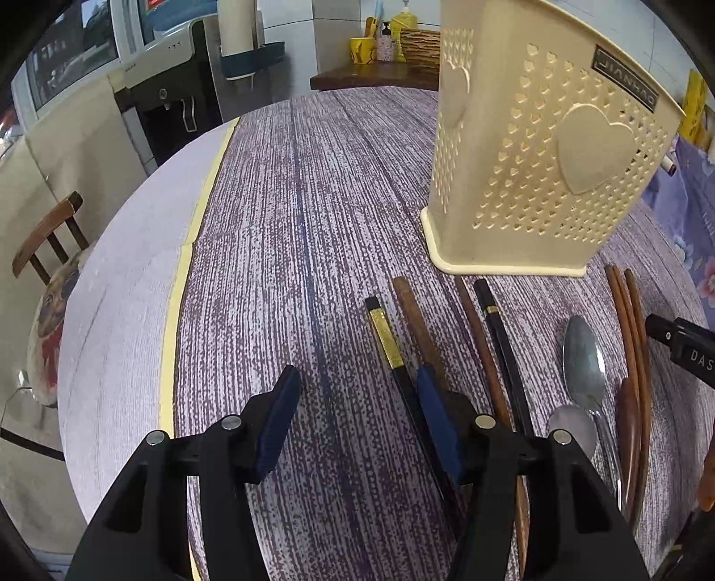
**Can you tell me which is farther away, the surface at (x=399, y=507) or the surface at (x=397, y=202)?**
the surface at (x=397, y=202)

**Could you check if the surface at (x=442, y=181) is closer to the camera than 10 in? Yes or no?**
yes

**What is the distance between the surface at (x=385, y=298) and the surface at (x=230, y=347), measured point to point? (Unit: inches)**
3.5 in

